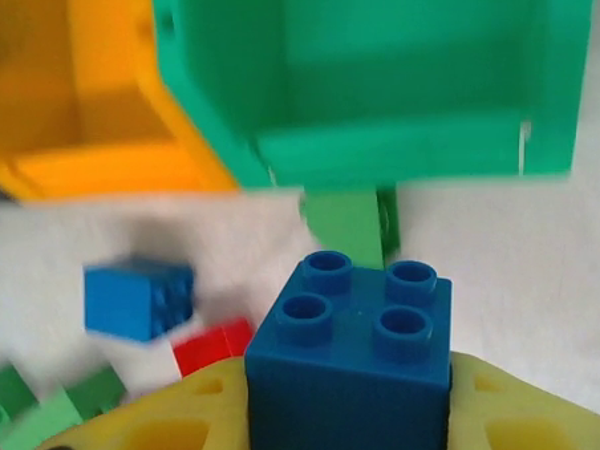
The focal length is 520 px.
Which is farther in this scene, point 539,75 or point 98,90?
point 98,90

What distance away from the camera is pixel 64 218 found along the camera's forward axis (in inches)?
11.67

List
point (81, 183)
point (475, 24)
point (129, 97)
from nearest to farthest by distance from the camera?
point (475, 24) < point (81, 183) < point (129, 97)

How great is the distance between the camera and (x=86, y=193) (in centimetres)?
24.3

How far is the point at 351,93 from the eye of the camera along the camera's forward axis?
216 millimetres

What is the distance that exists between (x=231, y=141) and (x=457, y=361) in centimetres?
12.0

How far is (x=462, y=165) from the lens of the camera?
17.2 cm

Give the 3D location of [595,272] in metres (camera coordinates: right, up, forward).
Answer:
(0.113, -0.018, 0.192)

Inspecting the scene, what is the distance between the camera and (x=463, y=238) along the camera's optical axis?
0.210 m

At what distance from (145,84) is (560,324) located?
17.7cm

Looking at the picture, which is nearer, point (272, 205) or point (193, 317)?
point (272, 205)

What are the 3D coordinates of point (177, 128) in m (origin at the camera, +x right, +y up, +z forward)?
(-0.043, 0.034, 0.184)

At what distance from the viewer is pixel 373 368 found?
8.1cm

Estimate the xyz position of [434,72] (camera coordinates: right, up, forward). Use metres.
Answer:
(0.054, 0.061, 0.201)

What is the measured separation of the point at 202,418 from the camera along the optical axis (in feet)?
0.240

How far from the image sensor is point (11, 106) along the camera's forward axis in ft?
0.790

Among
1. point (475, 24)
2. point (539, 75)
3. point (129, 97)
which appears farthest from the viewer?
point (129, 97)

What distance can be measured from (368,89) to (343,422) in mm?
157

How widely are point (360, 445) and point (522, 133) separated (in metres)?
0.113

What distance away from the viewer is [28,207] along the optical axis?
30.6cm

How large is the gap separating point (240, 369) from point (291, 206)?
0.155 meters

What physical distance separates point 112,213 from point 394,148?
0.171 m
